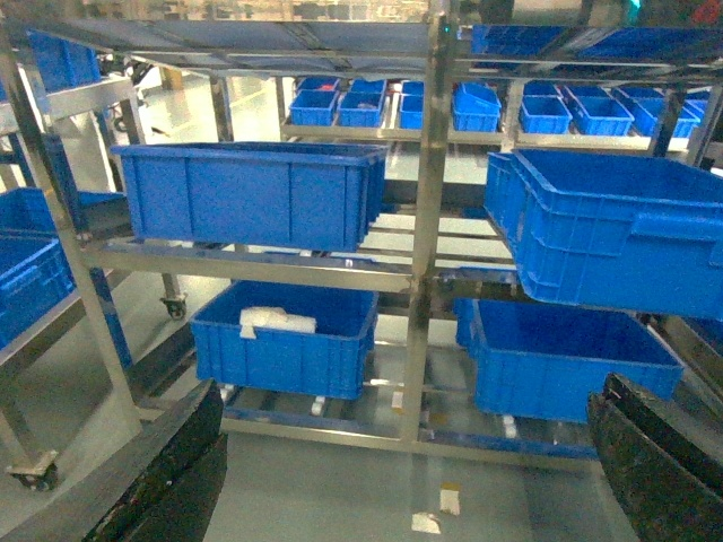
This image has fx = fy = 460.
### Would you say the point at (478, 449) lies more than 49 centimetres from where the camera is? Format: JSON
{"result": true}

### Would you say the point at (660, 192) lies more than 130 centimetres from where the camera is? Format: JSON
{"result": false}

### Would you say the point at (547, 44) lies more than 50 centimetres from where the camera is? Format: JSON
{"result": true}

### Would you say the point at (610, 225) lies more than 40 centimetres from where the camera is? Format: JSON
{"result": true}

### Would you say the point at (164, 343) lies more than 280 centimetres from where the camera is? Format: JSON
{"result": false}

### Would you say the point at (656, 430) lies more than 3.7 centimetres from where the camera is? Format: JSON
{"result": true}

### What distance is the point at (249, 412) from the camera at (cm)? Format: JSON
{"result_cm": 105.5}

